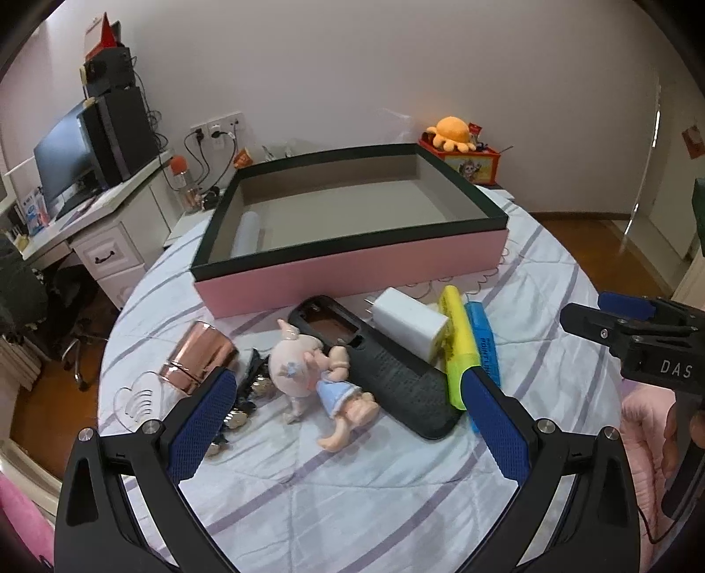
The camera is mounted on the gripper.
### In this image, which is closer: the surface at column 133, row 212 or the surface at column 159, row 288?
surface at column 159, row 288

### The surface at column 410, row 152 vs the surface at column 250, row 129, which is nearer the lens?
surface at column 410, row 152

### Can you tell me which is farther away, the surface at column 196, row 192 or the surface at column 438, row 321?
surface at column 196, row 192

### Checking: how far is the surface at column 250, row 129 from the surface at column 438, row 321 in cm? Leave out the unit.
116.5

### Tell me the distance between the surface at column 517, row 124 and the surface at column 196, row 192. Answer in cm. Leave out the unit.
162.4

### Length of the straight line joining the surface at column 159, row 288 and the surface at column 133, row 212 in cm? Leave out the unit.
71.7

